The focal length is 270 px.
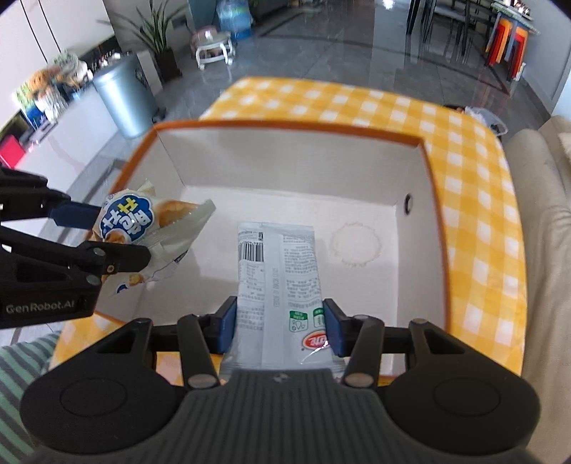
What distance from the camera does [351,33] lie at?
68.15 inches

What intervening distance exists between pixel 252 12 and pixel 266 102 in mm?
2219

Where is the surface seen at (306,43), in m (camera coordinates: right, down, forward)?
(0.175, -1.468, 1.589)

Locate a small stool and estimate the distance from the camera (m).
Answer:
[214,46], 1.377 m

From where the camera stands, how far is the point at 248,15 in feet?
5.214

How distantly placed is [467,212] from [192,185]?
385 mm

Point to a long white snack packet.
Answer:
(282, 278)

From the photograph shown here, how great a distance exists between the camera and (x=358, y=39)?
1.634m

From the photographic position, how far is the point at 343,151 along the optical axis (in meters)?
0.256

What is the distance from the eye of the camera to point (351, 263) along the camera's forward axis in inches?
11.21

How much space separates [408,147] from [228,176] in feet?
0.700

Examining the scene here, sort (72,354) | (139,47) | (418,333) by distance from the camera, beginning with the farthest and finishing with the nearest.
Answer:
(139,47) > (72,354) > (418,333)

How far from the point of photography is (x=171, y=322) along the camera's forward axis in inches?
10.46

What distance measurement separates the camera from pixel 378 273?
0.275 metres

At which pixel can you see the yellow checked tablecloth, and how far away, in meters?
[464, 171], 0.339 meters

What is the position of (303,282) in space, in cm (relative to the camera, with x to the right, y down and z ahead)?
(1.1, 2.3, 14.9)

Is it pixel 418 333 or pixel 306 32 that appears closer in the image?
pixel 418 333

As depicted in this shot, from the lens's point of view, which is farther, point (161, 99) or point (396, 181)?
point (161, 99)

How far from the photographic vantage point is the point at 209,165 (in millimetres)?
311

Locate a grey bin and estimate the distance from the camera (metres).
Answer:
[121,100], 0.955 metres

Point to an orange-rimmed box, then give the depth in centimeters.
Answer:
(286, 127), 24.5 centimeters

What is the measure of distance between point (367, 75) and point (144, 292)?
61.94 inches
